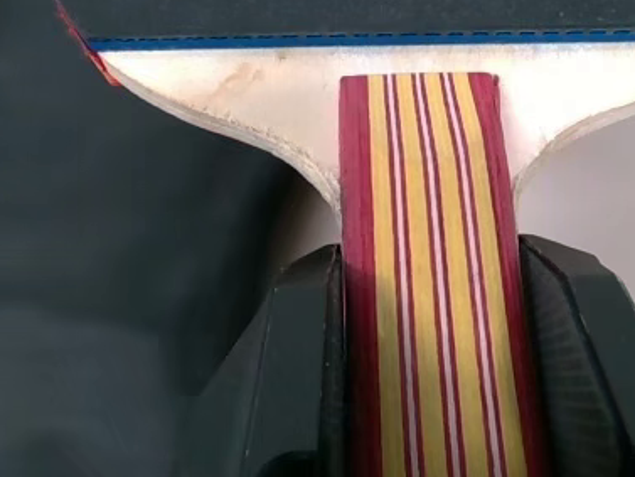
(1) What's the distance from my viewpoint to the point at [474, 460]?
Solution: around 0.08 m
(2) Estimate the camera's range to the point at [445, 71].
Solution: around 0.11 m
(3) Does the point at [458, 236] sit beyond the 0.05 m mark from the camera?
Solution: yep
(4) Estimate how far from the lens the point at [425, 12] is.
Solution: around 0.11 m
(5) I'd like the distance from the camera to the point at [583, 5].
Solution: around 0.11 m
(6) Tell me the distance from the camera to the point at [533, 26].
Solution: around 0.11 m
